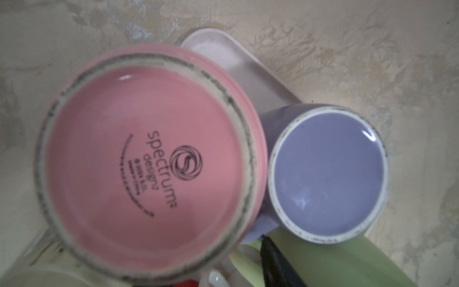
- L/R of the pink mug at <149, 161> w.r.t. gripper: left
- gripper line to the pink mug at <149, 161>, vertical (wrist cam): 55 millimetres up
